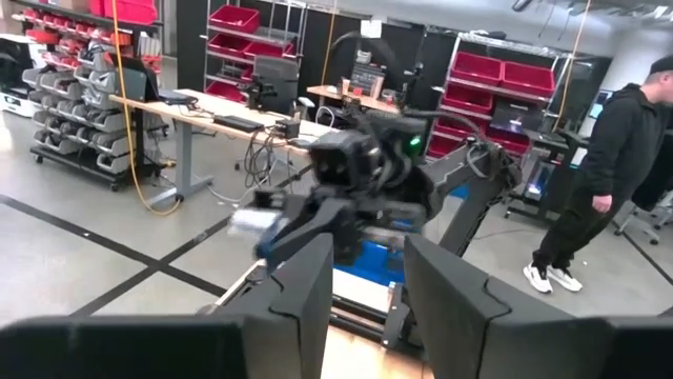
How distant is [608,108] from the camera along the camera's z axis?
73.71 inches

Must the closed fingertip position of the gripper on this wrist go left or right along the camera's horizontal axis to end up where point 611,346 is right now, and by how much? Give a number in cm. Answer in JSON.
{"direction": "right", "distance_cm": 1.8}

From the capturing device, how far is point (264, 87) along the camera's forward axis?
8.848 ft

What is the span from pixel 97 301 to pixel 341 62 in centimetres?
391.8

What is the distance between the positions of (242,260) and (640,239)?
4298mm

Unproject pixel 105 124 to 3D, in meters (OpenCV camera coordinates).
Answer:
(-1.664, -0.482, 2.400)

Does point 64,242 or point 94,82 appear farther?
point 94,82

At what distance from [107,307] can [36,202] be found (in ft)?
4.090

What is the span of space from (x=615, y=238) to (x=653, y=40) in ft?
7.629

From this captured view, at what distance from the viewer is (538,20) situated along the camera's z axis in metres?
4.168

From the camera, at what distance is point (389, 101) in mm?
3885

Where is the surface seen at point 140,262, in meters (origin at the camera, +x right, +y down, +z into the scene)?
(-1.161, 0.409, 1.973)

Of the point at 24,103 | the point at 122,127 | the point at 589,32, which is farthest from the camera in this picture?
the point at 589,32

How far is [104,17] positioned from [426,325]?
113.97 inches

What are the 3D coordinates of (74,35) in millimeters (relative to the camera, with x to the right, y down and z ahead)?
(-1885, -1116, 2393)

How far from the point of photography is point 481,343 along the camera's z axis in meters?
0.061

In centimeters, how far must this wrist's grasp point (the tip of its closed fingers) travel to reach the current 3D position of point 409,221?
21.2

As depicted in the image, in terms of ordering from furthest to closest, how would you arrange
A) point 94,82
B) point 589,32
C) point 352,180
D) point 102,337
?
point 589,32 → point 94,82 → point 352,180 → point 102,337

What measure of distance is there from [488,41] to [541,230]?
7.260 feet

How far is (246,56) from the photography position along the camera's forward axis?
175.32 inches

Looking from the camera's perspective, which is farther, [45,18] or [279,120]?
[45,18]

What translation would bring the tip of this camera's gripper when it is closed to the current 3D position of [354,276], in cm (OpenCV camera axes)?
(2.9, 19.0, 74.2)

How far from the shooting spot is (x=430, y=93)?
13.602ft

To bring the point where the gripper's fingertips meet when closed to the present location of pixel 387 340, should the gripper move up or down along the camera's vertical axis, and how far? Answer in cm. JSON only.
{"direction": "down", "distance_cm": 27.3}

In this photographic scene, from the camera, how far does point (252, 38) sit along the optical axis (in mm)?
4418

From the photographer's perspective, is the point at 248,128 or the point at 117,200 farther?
the point at 117,200

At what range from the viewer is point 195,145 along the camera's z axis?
12.461 feet
